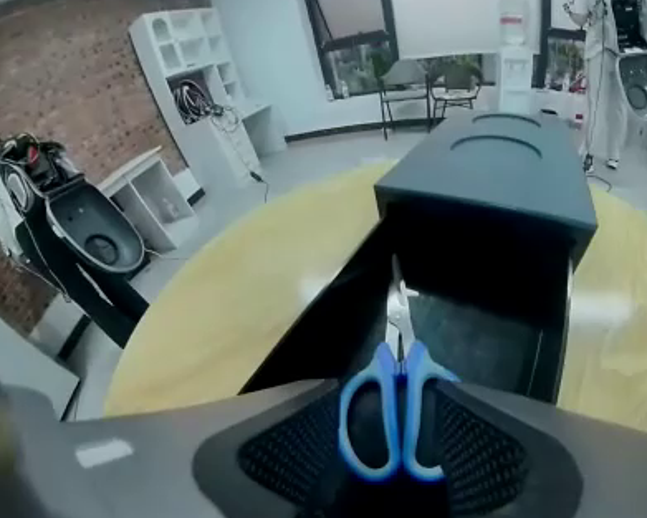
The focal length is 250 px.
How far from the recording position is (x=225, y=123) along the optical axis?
7.004ft

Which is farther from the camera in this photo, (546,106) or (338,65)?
(338,65)

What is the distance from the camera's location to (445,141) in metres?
0.20

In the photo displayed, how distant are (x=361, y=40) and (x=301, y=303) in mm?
3221

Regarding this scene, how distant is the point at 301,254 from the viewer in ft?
0.83

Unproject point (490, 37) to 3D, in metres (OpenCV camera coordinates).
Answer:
(1.578, -2.381, 1.669)

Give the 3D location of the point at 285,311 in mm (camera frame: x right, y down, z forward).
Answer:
(-32, 44, 209)

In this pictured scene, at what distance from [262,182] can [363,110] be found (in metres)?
1.44

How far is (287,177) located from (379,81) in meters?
1.29

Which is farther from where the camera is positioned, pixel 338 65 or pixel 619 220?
pixel 338 65

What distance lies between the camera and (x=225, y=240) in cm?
31.9

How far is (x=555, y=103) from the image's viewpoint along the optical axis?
4.941ft

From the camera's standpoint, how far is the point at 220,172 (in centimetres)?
239.9

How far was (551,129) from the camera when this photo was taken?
16.4cm

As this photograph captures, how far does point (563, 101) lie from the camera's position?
4.703ft

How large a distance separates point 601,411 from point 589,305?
0.255 ft

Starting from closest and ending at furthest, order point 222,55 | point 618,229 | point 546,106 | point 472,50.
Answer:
point 618,229, point 546,106, point 472,50, point 222,55

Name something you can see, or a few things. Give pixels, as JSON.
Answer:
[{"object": "scissors", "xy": [392, 404]}, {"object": "box", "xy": [492, 196]}]
